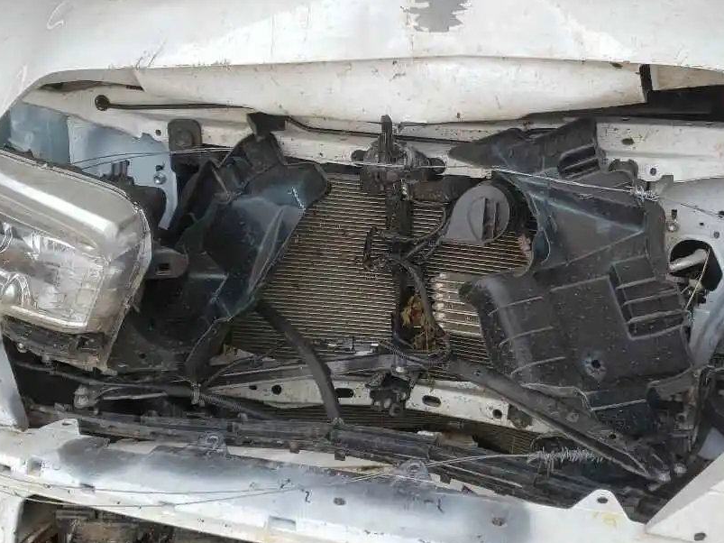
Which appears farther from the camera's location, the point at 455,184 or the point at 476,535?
the point at 455,184

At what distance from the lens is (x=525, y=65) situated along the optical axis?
1.60 meters

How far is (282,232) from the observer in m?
1.76

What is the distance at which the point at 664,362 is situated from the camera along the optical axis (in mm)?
1634

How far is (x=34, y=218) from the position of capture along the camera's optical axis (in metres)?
1.63

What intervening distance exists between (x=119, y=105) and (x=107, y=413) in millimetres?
556

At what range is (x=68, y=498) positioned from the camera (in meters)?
1.63

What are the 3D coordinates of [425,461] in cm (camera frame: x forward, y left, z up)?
(157, -10, -29)

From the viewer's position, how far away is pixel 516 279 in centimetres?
167

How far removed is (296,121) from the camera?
72.3 inches

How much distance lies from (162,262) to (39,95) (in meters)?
0.47

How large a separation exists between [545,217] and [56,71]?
830 mm

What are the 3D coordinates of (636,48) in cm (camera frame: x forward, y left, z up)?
(151, -41, 33)

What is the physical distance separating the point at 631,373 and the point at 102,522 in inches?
36.5

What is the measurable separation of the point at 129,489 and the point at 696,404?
2.87 feet

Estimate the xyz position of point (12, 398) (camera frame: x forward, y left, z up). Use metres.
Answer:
(1.76, 0.58, -0.21)

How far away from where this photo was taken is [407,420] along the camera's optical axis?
1860mm

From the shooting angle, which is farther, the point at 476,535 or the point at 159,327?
the point at 159,327

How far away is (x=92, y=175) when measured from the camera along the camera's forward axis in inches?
67.4

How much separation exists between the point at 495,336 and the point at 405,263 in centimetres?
21
